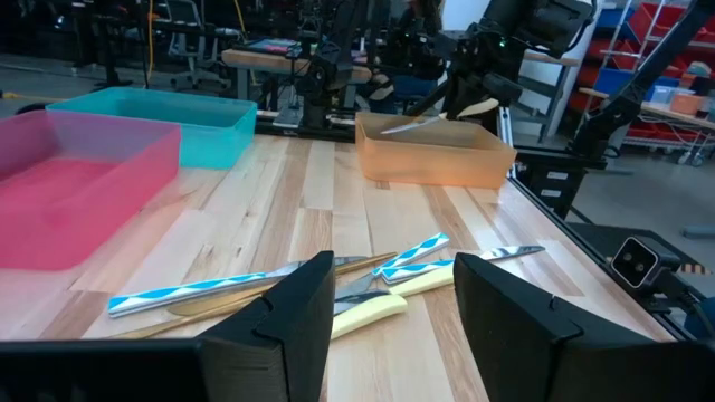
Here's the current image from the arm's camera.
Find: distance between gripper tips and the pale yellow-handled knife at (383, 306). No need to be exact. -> ~20 cm
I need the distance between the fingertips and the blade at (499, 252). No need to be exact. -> ~34 cm
